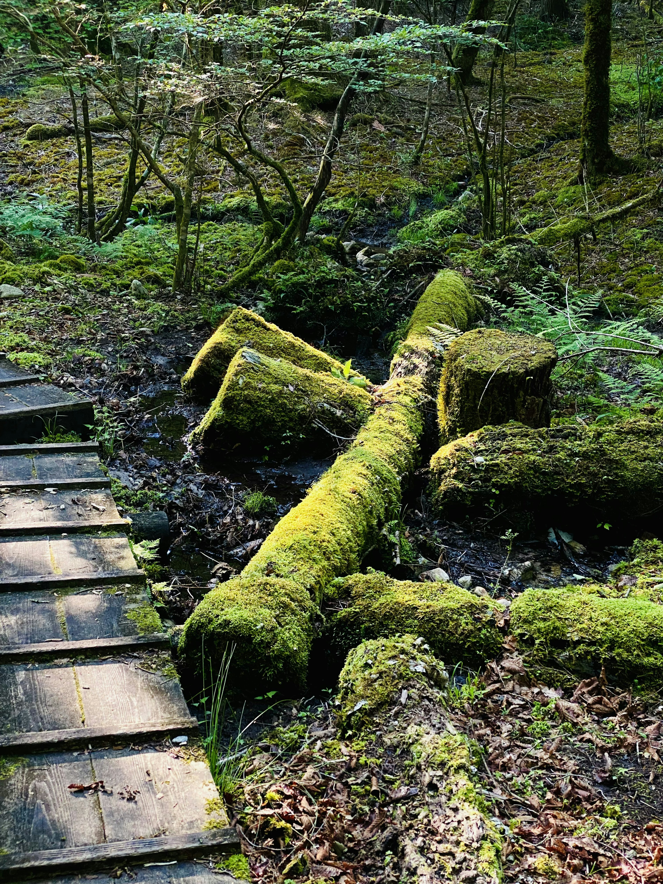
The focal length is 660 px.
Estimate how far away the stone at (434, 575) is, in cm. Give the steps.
Opposite edges: (419, 574), (448, 575)
True span ≈ 21.0 cm
Span in pixels = √((448 - 419)² + (575 - 574)²) = 29 px
Depth = focal length · true span / span in pixels = 660 · 21.0 / 29 = 477.9 cm
